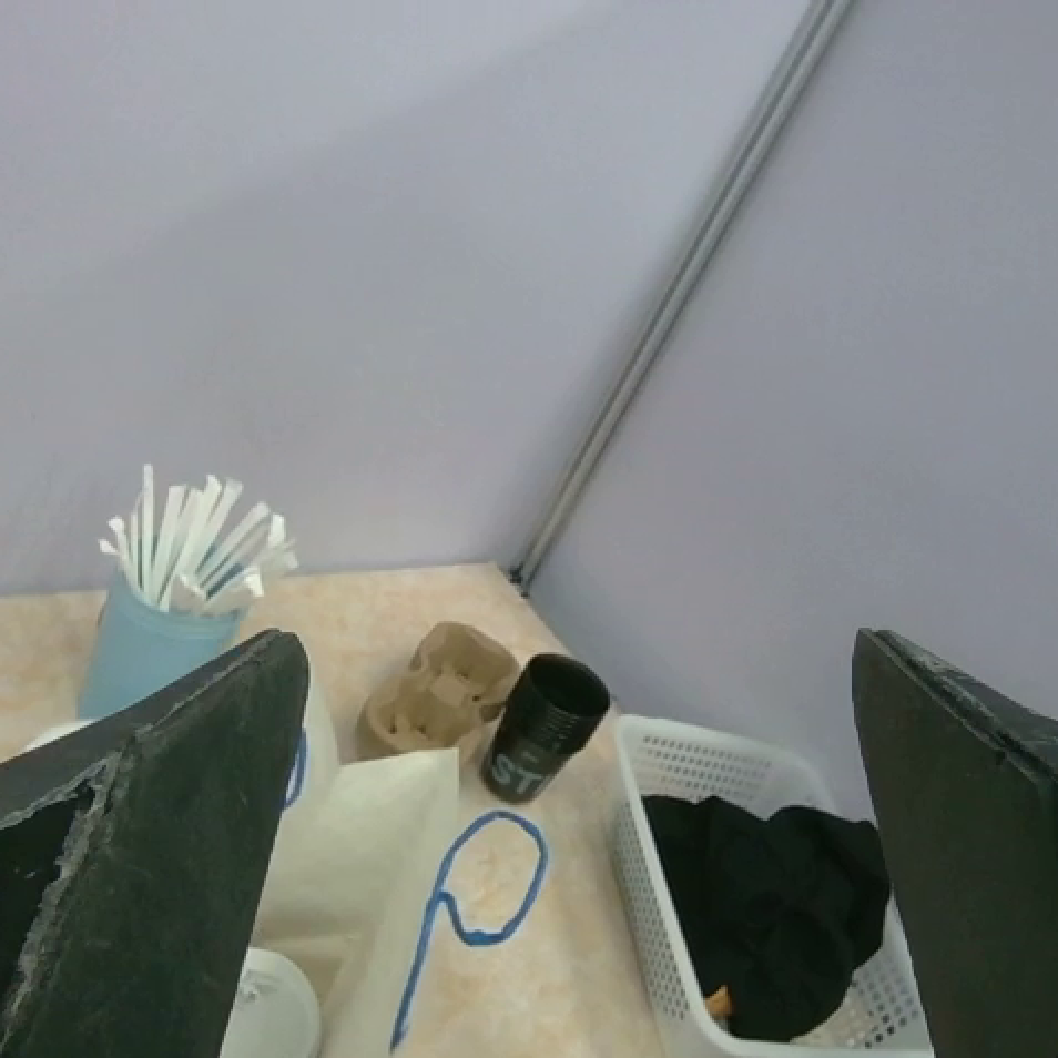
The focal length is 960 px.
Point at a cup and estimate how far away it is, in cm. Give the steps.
Location: (555, 699)
Endpoints: (503, 797), (580, 664)
Size in pixels = √((580 - 503)² + (797 - 664)²) = 154 px
Physical size ≈ 14.8 cm
Depth = focal length × physical size / size in pixels = 960 × 14.8 / 154 = 92.3 cm
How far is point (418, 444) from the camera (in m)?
1.080
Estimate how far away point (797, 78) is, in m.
1.030
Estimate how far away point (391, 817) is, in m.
0.564
